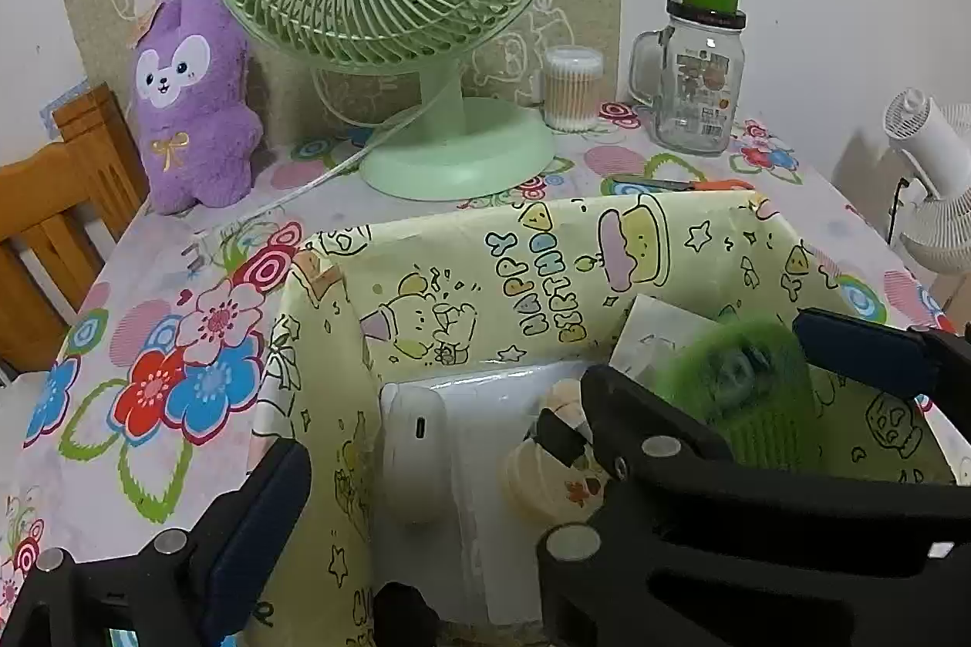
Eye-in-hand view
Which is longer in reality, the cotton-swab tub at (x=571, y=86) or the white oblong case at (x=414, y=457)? cotton-swab tub
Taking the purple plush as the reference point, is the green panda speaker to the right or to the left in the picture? right
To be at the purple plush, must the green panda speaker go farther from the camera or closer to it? farther
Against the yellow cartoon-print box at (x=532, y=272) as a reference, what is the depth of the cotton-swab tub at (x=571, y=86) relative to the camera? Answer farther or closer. farther
